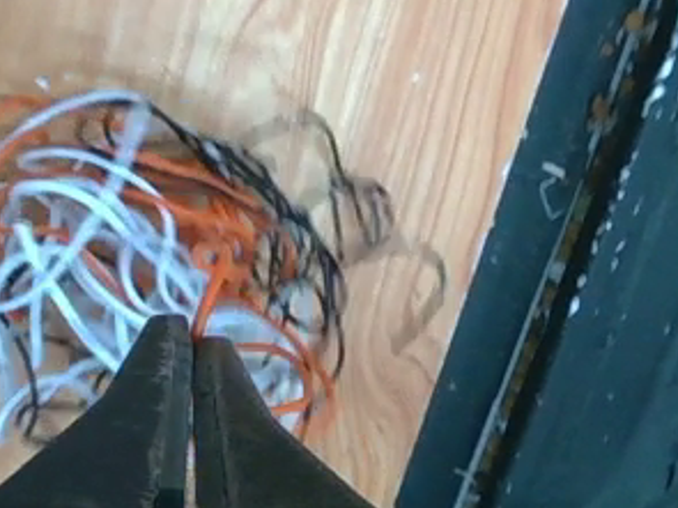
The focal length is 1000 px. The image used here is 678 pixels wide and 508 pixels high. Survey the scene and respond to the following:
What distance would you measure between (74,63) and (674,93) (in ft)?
0.59

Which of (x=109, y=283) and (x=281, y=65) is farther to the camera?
(x=281, y=65)

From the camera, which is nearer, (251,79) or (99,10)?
(99,10)

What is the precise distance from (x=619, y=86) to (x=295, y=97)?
0.10 metres

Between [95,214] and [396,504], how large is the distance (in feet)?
0.54

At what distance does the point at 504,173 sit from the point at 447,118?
2.7 centimetres

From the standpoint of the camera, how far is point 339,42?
26.9 cm

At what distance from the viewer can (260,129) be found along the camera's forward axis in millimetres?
271

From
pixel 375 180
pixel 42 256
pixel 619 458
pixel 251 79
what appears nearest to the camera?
pixel 42 256

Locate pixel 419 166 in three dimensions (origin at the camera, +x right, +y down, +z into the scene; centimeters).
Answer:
(2.2, -2.5, 29.3)

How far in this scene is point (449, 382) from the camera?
33.4 cm

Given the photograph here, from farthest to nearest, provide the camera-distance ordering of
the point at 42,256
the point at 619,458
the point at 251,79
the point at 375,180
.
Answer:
the point at 619,458 → the point at 375,180 → the point at 251,79 → the point at 42,256

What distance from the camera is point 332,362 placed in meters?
0.31

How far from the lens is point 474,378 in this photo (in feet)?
1.11

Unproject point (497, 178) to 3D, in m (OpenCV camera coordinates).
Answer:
(0.046, -0.023, 0.303)

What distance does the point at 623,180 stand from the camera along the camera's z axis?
0.32 metres

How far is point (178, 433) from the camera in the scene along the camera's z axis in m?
0.10

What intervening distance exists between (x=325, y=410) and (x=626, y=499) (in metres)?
0.12

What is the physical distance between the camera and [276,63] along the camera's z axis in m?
0.27

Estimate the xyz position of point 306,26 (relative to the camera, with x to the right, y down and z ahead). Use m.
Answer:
(-0.009, -0.060, 0.264)

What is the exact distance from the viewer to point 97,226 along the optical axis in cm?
23.9

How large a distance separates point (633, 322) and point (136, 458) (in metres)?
0.28
